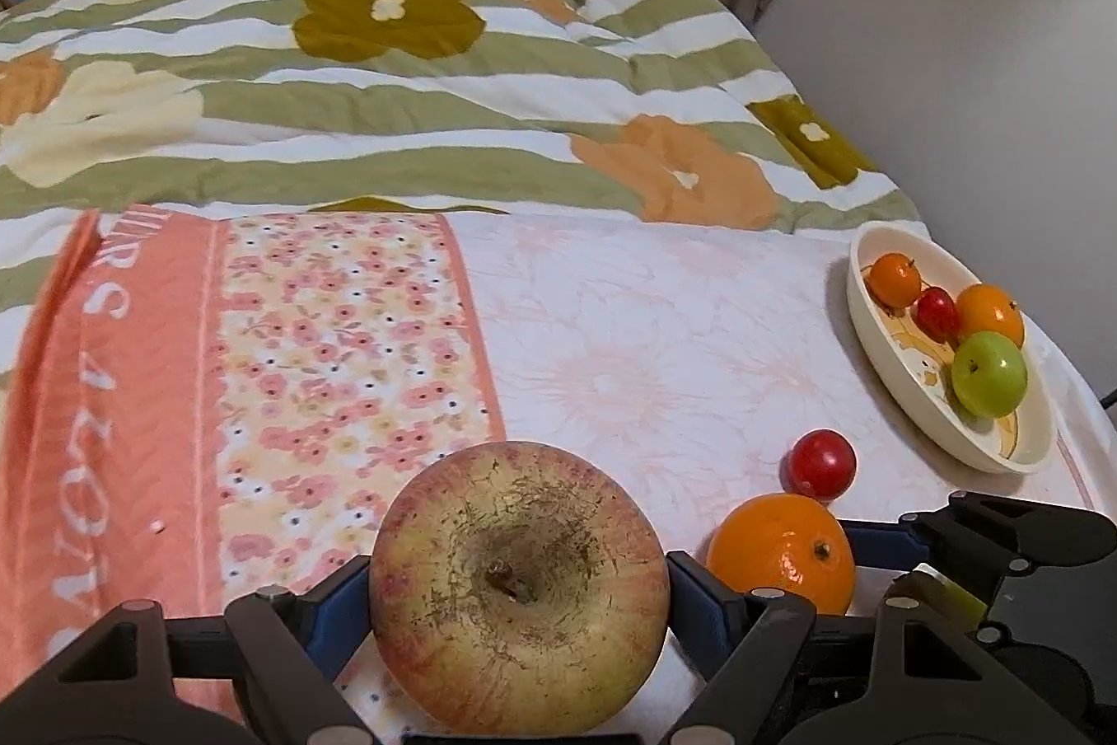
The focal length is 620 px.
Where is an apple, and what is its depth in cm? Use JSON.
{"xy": [516, 577], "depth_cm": 12.4}
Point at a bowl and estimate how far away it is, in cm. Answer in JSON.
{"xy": [918, 391], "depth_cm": 27.7}
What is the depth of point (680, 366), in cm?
28.2
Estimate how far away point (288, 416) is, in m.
0.22
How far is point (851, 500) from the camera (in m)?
0.27
